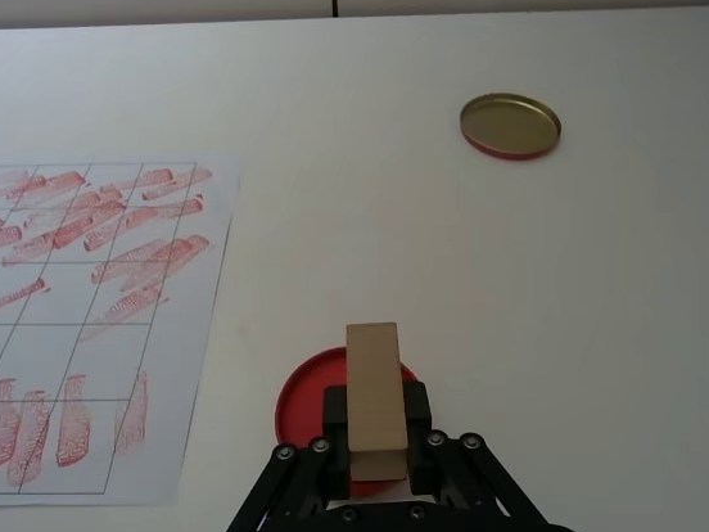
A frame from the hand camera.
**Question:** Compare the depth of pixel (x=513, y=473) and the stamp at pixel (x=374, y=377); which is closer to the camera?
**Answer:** the stamp at pixel (x=374, y=377)

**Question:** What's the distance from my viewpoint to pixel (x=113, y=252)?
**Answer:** 27.8 centimeters

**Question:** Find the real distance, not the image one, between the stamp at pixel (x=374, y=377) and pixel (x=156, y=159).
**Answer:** 23.0 centimeters

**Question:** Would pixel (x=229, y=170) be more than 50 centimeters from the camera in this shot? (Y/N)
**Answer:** N

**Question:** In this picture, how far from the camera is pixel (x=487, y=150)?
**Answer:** 32.4 centimeters

